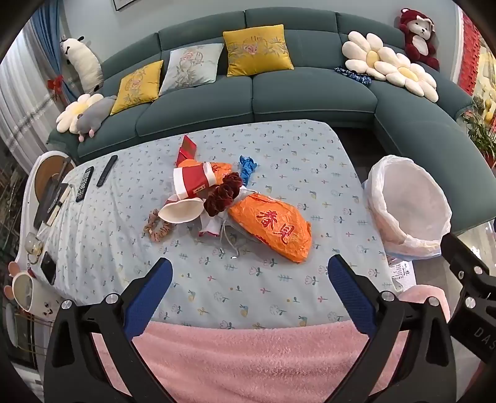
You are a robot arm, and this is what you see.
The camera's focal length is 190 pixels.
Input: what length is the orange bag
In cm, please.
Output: Approximately 14.2 cm.
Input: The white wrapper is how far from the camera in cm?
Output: Estimated at 34.5 cm.
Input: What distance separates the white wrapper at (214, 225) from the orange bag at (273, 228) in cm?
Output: It comes to 10.9 cm.
